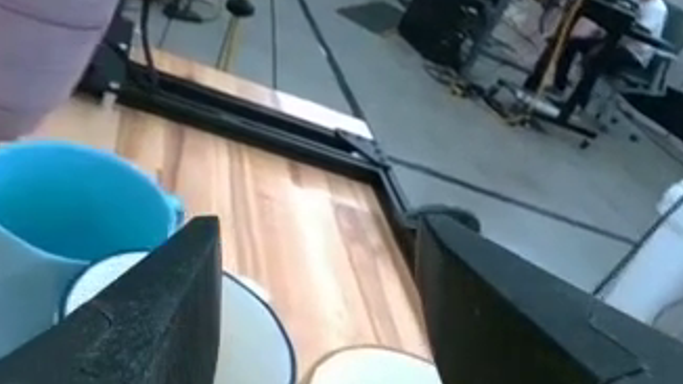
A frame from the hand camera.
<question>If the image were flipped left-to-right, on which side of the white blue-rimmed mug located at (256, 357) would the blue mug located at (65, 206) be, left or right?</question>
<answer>right</answer>
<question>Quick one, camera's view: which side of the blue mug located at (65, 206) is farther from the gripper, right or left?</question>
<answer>left</answer>
